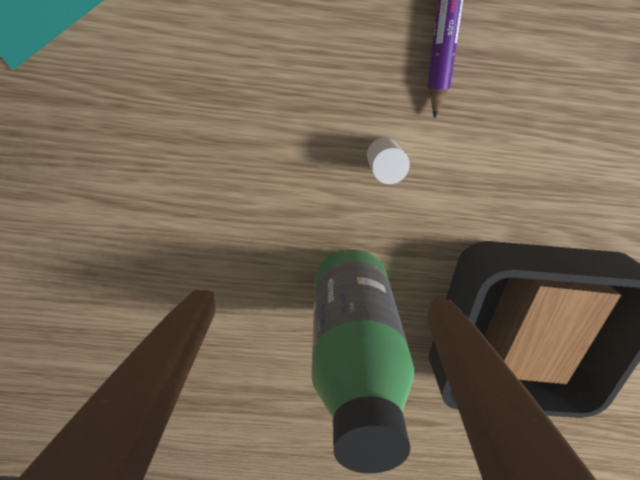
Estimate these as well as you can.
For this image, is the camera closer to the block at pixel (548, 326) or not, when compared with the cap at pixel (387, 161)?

No.

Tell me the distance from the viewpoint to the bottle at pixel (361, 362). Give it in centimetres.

The camera is 15.4 centimetres from the bottle at pixel (361, 362).

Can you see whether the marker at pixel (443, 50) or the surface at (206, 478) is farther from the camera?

The surface at (206, 478), I'd say.

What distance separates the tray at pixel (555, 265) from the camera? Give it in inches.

Depth: 8.2 inches.

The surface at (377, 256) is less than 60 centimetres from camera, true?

Yes.

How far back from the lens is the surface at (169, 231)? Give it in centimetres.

The surface at (169, 231) sits about 22.9 centimetres away.

